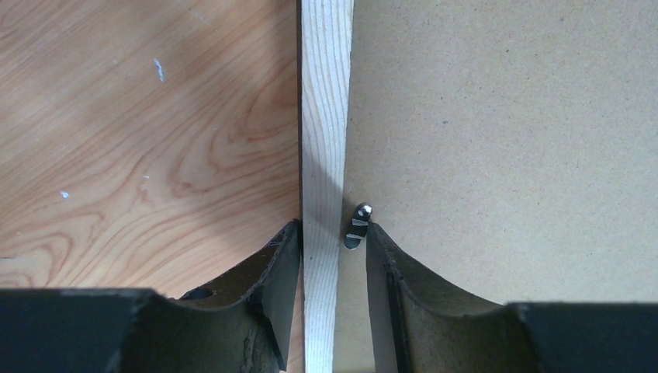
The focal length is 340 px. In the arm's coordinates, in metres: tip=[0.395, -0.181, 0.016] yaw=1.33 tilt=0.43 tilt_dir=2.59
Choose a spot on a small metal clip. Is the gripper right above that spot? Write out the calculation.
Small metal clip: pixel (357, 229)
Where the gripper would land: (331, 228)
Error right in the image ≈ 0.012 m
Error up in the image ≈ -0.003 m
Image right, in the arm's axes = (cos(yaw), sin(yaw)) = (cos(1.33), sin(1.33)) = (0.238, 0.971)
Image up, in the arm's axes = (-sin(yaw), cos(yaw)) = (-0.971, 0.238)
Move = error right × image right + error up × image up = 0.012 × (0.238, 0.971) + (-0.003) × (-0.971, 0.238) = (0.006, 0.011) m
Goal = tip + move = (0.395, -0.181) + (0.006, 0.011) = (0.401, -0.170) m
Distance to move = √(0.006² + 0.011²) = 0.013 m
Lined up (within 0.02 m)? 0.013 < 0.02, so yes
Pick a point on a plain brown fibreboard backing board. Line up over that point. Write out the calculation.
Plain brown fibreboard backing board: pixel (501, 167)
Where the gripper would land: (331, 228)
Error right in the image ≈ 0.077 m
Error up in the image ≈ 0.024 m
Image right, in the arm's axes = (cos(yaw), sin(yaw)) = (cos(1.33), sin(1.33)) = (0.238, 0.971)
Image up, in the arm's axes = (-sin(yaw), cos(yaw)) = (-0.971, 0.238)
Move = error right × image right + error up × image up = 0.077 × (0.238, 0.971) + 0.024 × (-0.971, 0.238) = (-0.005, 0.080) m
Goal = tip + move = (0.395, -0.181) + (-0.005, 0.080) = (0.390, -0.101) m
Distance to move = √((-0.005)² + 0.080²) = 0.080 m
Lined up before the move (within 0.02 m)? 0.080 ≥ 0.02, so no
